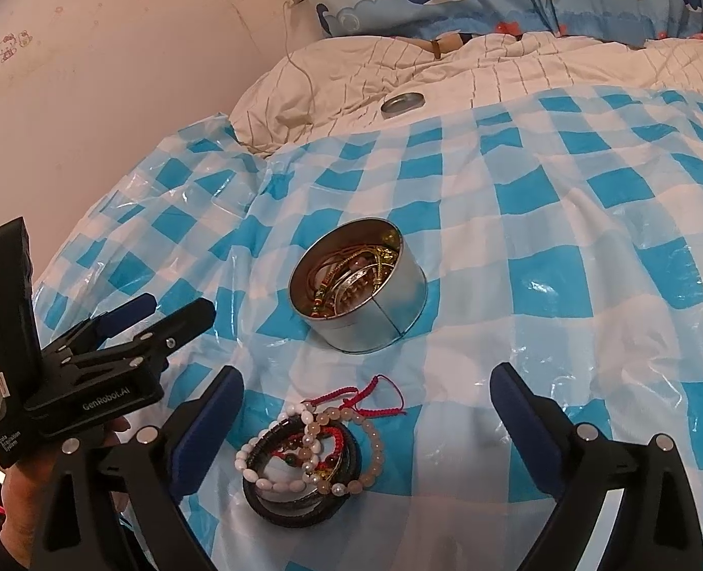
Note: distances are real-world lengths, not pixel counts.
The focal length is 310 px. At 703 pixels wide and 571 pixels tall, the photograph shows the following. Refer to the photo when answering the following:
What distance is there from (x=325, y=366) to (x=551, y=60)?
73.6cm

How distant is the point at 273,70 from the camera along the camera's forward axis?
78.0 cm

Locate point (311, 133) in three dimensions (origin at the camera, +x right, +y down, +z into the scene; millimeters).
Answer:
(-104, -381, 717)

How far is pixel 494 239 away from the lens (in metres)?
0.228

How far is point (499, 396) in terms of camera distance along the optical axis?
0.327 ft

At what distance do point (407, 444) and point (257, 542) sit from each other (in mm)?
112

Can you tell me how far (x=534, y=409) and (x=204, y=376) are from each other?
0.274 m

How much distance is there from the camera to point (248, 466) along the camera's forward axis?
0.550 ft

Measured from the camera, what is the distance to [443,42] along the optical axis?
0.717 m

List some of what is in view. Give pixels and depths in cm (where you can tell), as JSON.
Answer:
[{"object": "cream blanket", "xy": [518, 74], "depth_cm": 48.6}, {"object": "round metal tin", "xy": [360, 288]}, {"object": "small round lid", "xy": [402, 103], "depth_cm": 60.3}]

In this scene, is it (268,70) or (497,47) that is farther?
(268,70)

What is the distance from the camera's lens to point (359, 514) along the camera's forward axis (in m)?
0.138

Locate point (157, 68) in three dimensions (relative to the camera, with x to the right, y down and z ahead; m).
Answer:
(-0.620, -0.671, 0.660)

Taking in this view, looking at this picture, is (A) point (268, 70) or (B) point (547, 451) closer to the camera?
(B) point (547, 451)

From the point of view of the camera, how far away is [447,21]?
27.46 inches

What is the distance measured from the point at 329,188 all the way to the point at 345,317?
24.5cm

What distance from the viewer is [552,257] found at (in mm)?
187

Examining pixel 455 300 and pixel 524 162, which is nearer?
pixel 455 300
